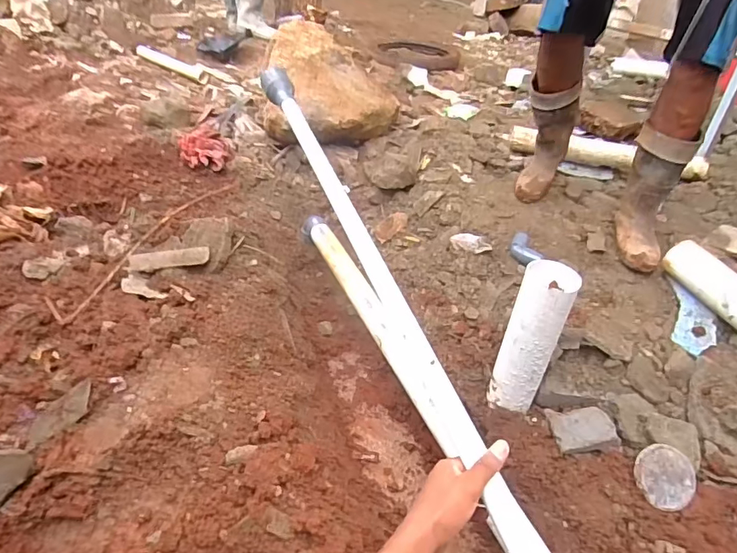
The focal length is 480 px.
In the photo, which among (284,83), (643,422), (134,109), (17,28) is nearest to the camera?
(643,422)

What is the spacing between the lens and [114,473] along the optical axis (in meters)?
0.76

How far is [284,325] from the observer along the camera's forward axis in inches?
41.44

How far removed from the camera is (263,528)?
25.87 inches

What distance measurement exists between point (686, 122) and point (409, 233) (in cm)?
70.6

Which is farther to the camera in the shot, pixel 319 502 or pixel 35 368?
pixel 35 368

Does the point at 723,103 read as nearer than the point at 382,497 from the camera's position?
No

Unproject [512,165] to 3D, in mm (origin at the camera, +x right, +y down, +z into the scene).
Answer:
(473, -362, 1555)

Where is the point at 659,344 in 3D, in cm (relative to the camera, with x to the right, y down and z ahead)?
(61.2, 14.2, 98.1)

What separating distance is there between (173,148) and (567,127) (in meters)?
1.19

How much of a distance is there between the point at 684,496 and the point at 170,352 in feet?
3.07

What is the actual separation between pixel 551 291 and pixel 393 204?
2.588ft

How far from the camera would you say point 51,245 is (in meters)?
1.15

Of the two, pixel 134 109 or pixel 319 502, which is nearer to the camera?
pixel 319 502

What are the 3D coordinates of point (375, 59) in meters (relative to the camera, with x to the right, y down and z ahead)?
(0.042, -1.191, 2.652)

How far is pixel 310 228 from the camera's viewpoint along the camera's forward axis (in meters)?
1.39

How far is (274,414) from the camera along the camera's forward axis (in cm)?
81.4

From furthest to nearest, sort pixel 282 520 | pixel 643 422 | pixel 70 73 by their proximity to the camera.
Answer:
1. pixel 70 73
2. pixel 643 422
3. pixel 282 520

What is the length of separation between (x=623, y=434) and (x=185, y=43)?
8.558ft

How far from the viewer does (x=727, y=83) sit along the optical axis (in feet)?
5.19

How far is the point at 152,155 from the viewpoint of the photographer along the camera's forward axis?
1.51 m

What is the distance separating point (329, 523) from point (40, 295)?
792 mm

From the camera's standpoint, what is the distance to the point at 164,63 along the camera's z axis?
7.078ft
